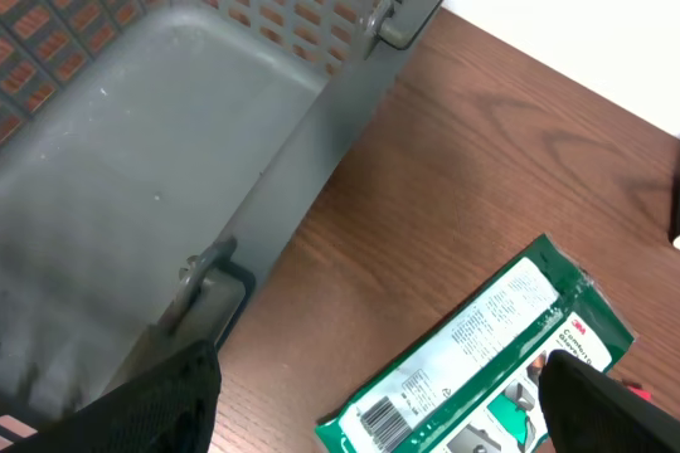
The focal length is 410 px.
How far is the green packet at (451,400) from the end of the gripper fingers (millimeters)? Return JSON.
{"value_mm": 294}

